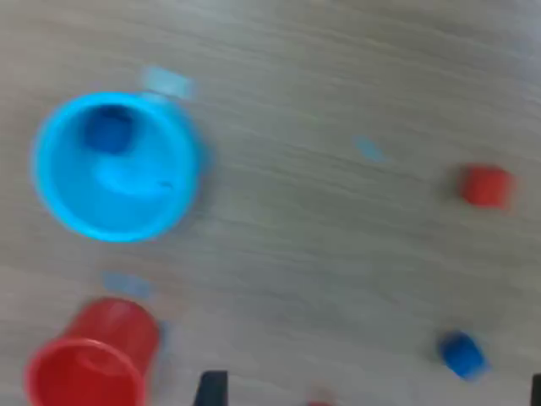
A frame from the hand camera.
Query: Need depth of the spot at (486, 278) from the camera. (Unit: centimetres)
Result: 43.4 cm.
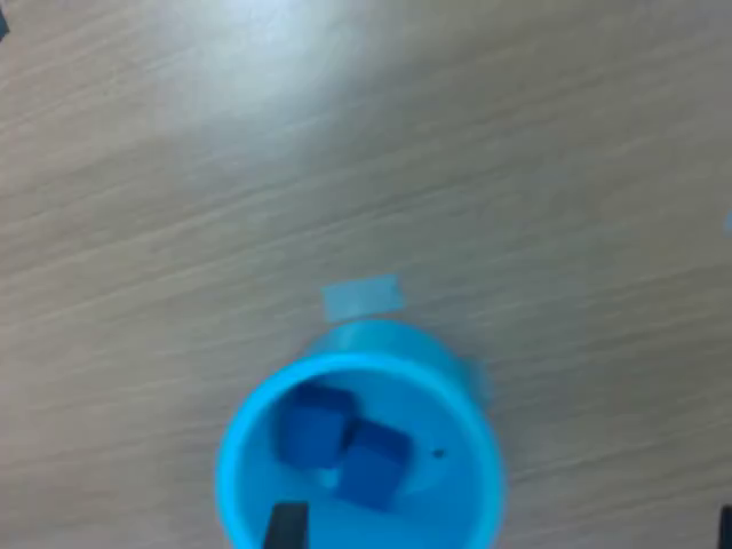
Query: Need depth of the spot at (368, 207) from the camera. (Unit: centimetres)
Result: 29.5 cm.
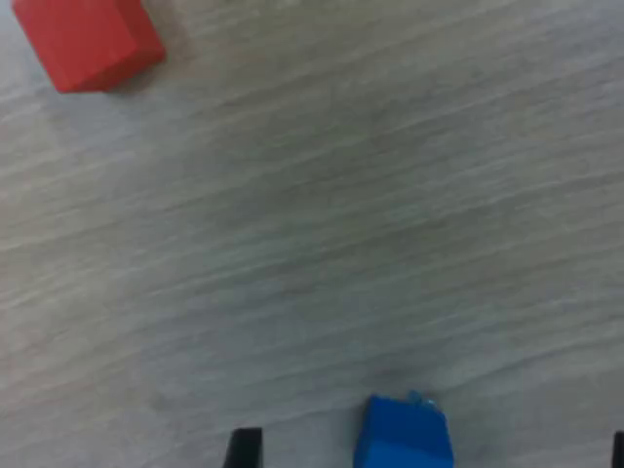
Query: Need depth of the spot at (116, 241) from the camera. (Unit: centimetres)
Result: 19.4 cm.
